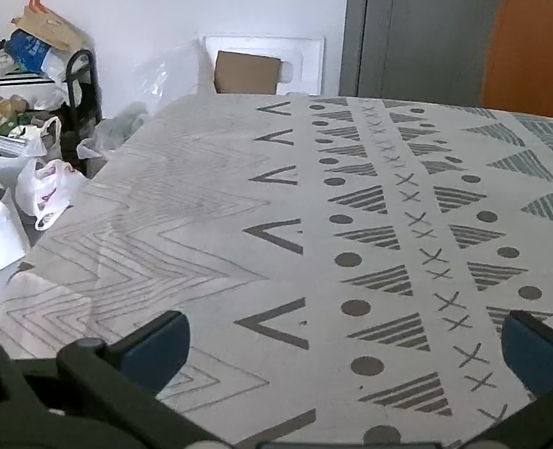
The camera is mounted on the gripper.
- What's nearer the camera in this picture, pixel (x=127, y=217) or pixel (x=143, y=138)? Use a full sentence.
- Pixel (x=127, y=217) and pixel (x=143, y=138) differ in depth, and the closer of them is pixel (x=127, y=217).
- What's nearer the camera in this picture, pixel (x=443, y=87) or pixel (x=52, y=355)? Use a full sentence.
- Pixel (x=443, y=87) and pixel (x=52, y=355) differ in depth, and the closer of them is pixel (x=52, y=355).
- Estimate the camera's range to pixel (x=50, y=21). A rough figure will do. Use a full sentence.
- Pixel (x=50, y=21) appears at a camera distance of 159 centimetres.
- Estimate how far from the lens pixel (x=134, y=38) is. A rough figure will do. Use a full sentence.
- The camera sees pixel (x=134, y=38) at a depth of 171 centimetres.
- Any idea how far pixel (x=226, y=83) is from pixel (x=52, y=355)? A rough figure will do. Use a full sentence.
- Between pixel (x=226, y=83) and pixel (x=52, y=355), the distance is 160 centimetres.
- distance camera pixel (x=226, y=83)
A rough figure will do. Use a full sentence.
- In this image, the depth of pixel (x=226, y=83) is roughly 173 centimetres.
